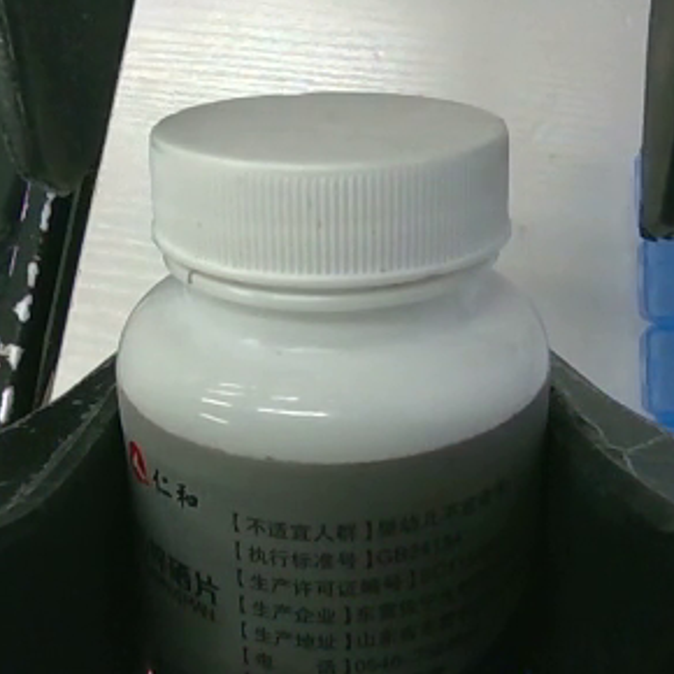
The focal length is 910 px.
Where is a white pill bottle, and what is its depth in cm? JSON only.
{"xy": [333, 366], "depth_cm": 8.4}
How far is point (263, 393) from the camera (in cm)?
8.4
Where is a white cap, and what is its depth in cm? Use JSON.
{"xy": [307, 189], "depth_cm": 8.1}
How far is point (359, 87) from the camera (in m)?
0.32
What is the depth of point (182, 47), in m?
0.33
